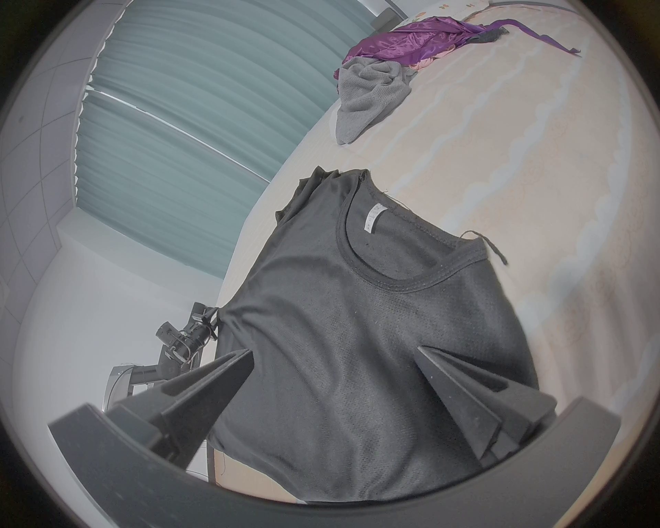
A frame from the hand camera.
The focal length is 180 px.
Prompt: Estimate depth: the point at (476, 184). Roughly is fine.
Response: Approx. 10 centimetres.

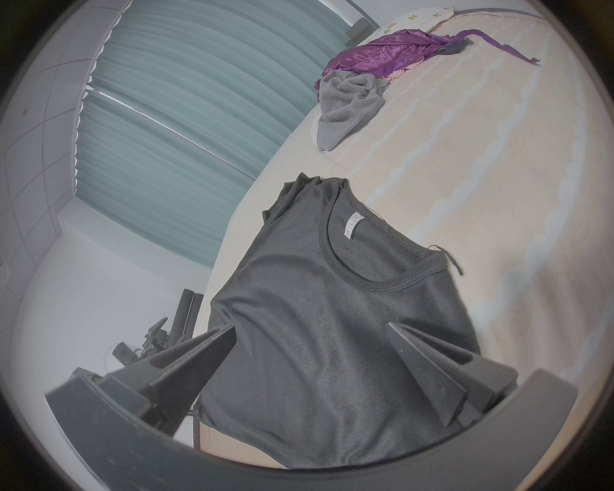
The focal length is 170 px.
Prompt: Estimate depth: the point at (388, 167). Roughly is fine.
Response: Approx. 18 centimetres.

